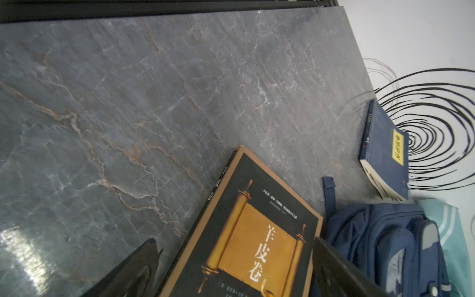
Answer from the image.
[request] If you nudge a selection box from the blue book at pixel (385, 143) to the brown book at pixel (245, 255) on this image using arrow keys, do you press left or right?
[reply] Left.
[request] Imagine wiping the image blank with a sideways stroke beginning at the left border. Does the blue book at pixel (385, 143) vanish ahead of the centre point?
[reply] No.
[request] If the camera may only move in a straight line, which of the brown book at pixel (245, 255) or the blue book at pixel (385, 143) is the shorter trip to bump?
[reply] The brown book.
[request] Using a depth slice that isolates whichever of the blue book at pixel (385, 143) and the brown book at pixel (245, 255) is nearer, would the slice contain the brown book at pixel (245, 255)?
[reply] Yes.
